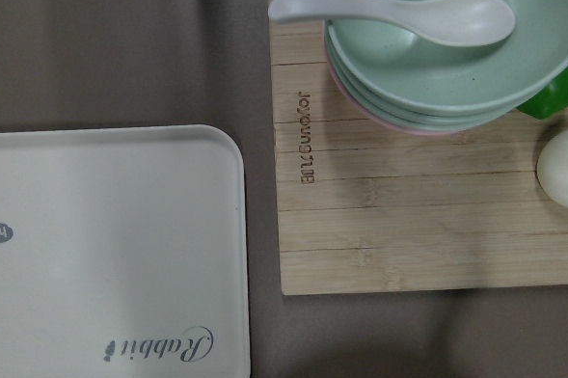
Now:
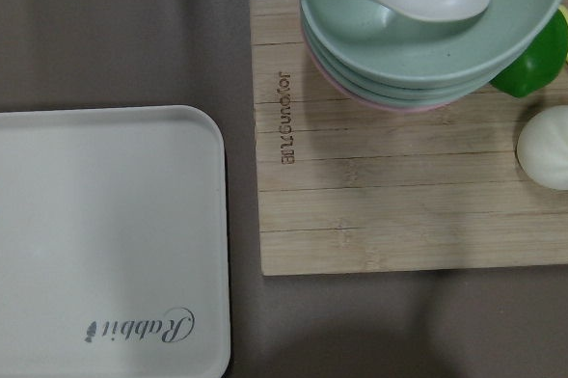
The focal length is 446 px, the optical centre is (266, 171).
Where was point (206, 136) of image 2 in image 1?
[225, 155]
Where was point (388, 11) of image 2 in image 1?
[411, 34]
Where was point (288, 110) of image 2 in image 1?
[308, 130]
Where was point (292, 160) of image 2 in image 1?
[312, 180]
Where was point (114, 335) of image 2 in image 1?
[133, 354]
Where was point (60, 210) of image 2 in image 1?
[78, 229]
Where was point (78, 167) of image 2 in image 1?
[97, 185]
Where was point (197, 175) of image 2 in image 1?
[216, 194]
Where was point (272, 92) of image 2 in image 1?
[292, 111]
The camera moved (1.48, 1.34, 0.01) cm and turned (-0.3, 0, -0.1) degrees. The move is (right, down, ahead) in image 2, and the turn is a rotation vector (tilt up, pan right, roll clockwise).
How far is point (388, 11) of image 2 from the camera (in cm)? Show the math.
In image 1: (411, 34)
Lens distortion: small
Without the rotation = (411, 34) rotated by (0.3, 0, 0.1) degrees = (411, 32)
Shift in x = 411 − 388 = 23 px
Pixels from centre = 411 − 266 = 145 px
Depth = (focal length × move right − pixels from centre × move ahead) ÷ shift = (446 × 1.48 − 145 × 0.01) ÷ 23 = (660.08 − 1.45) ÷ 23 = 658.63 ÷ 23 = 28.6 cm
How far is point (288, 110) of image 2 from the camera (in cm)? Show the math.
In image 1: (308, 130)
Lens distortion: small
Without the rotation = (308, 130) rotated by (0.3, 0, 0.1) degrees = (308, 128)
Shift in x = 308 − 288 = 20 px
Pixels from centre = 308 − 266 = 42 px
Depth = (focal length × move right − pixels from centre × move ahead) ÷ shift = (446 × 1.48 − 42 × 0.01) ÷ 20 = (660.08 − 0.42) ÷ 20 = 659.66 ÷ 20 = 33.0 cm
